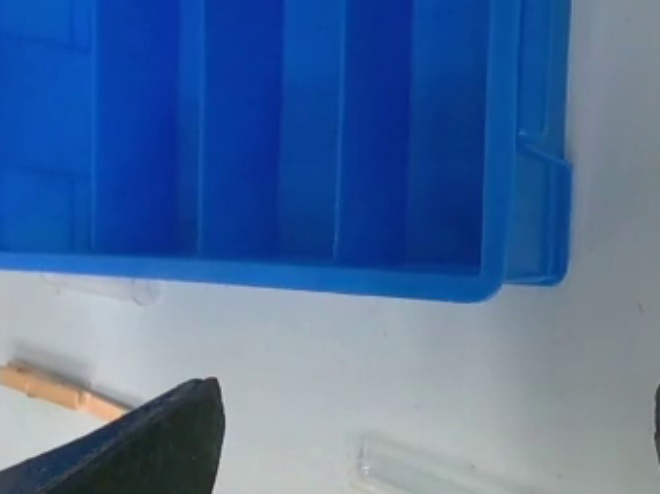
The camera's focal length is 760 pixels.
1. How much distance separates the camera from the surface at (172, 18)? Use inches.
That's 18.6in.
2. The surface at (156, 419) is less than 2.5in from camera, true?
no
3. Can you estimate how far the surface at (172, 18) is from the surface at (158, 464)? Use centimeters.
Roughly 39.6cm in a straight line.
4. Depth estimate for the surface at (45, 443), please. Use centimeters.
56.8cm.
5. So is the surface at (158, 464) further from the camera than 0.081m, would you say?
yes
